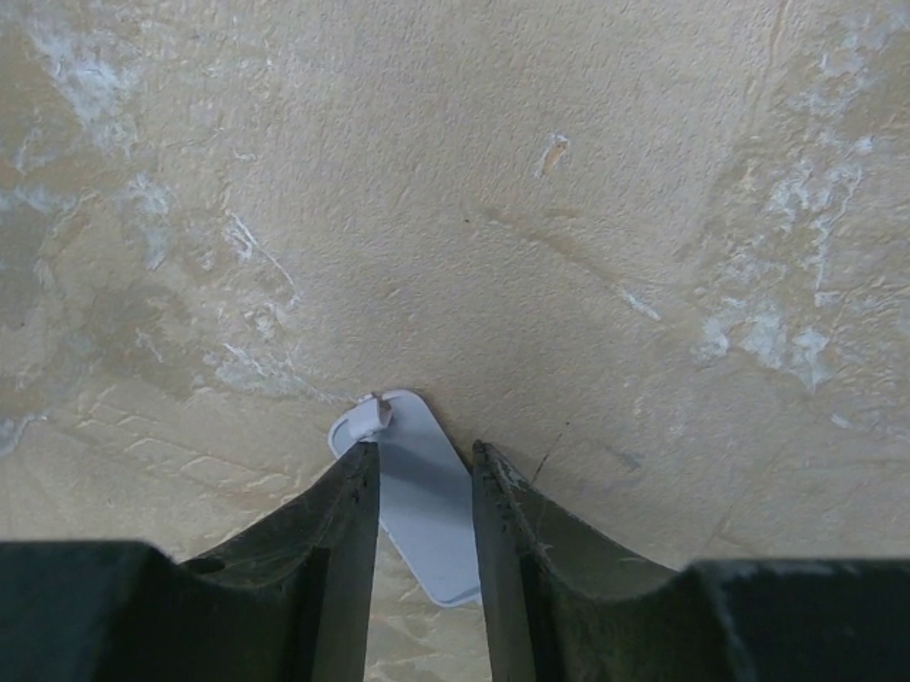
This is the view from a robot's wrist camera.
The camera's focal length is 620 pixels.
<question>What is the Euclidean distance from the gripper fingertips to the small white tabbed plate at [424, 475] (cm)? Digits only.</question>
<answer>1.0</answer>
